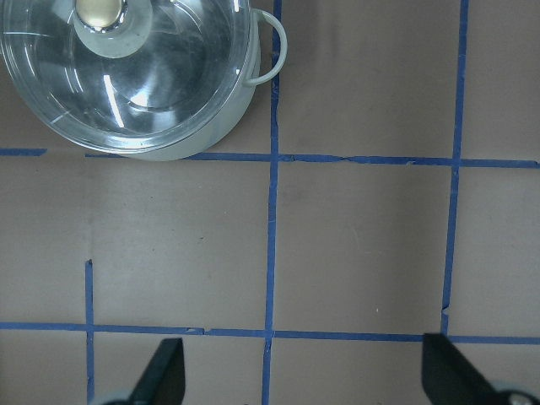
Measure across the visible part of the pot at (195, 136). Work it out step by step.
Actual span ≈ 24.6 cm
Opposite edges: (13, 80), (268, 80)
Span in pixels = 268 − 13 = 255 px
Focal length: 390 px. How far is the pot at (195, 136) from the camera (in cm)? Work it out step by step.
Depth = focal length × actual span / span in pixels = 390 × 24.6 / 255 = 37.6 cm
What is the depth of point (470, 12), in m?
0.494
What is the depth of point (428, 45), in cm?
49.8
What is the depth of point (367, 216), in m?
0.518
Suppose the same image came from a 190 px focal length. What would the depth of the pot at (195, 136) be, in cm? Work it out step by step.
Depth = focal length × actual span / span in pixels = 190 × 24.6 / 255 = 18.3 cm
